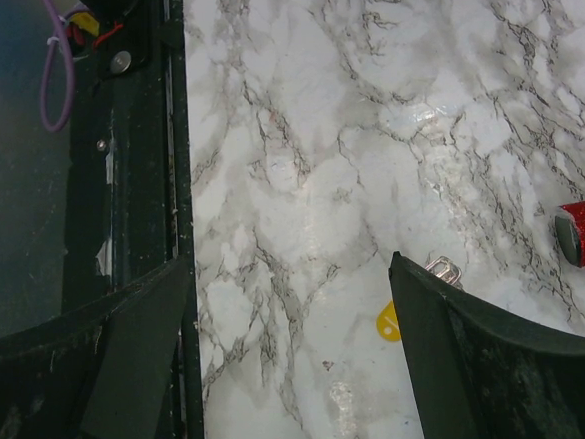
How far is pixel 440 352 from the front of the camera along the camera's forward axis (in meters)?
0.10

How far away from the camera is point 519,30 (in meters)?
0.30

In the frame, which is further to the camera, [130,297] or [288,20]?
[288,20]

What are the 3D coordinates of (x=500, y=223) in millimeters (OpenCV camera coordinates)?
(146, 3, 270)

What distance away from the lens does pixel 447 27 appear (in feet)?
1.06

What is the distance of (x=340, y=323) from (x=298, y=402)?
0.214ft

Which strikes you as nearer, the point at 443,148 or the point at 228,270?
the point at 443,148

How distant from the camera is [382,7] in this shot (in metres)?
0.35

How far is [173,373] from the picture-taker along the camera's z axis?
0.33 metres

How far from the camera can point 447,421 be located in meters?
0.09

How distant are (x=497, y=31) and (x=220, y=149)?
0.844 ft

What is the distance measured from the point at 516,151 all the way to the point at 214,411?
0.991 feet

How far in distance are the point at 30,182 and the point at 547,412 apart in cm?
53.3

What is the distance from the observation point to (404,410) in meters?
0.26

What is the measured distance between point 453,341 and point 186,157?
34.9cm

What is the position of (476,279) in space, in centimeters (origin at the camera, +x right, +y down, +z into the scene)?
(12.7, 4.1, 26.7)

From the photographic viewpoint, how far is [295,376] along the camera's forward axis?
295 mm

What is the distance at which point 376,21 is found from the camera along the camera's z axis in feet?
1.15

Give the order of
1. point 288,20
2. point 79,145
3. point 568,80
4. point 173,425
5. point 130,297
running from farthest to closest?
1. point 79,145
2. point 288,20
3. point 173,425
4. point 568,80
5. point 130,297

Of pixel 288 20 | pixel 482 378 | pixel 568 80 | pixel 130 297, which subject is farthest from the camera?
pixel 288 20

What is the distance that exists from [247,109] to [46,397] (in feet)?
1.10

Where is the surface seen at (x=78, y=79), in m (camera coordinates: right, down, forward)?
(-0.259, -0.169, 0.476)

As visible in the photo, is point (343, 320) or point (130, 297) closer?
point (130, 297)
